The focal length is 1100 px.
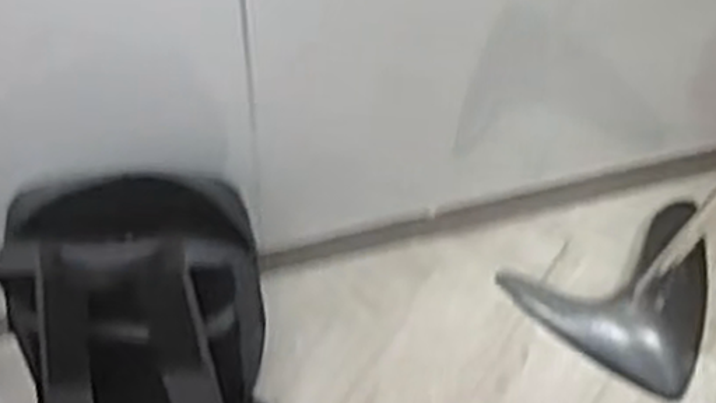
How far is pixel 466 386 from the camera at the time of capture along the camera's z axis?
1.601m

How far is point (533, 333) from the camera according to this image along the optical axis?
64.27 inches

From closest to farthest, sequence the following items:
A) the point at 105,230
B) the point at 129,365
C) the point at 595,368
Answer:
the point at 105,230 → the point at 129,365 → the point at 595,368

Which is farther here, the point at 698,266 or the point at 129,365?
the point at 698,266

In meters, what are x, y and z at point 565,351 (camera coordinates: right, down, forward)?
(0.304, 0.220, 1.618)

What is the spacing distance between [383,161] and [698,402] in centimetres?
58.4

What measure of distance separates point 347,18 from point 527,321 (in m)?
0.521

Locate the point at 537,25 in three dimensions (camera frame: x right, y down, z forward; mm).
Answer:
(277, -270, 1712)

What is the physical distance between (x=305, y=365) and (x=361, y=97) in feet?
1.356

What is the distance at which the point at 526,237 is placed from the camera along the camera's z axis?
1692mm

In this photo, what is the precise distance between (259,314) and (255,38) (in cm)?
40.0

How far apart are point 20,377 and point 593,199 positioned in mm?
909

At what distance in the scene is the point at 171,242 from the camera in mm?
1176

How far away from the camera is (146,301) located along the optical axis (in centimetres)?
122.6

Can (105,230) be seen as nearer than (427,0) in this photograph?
Yes

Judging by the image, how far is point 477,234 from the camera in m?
1.688

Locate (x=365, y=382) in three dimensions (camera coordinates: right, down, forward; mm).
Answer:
(11, 261, 1584)

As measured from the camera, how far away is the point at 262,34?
1.570 meters

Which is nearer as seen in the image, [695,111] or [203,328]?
[203,328]

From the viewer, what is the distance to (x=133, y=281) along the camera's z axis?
1191mm

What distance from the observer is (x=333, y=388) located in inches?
61.77

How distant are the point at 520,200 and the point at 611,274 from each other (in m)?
0.196

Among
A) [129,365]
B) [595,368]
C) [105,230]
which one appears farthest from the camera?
[595,368]
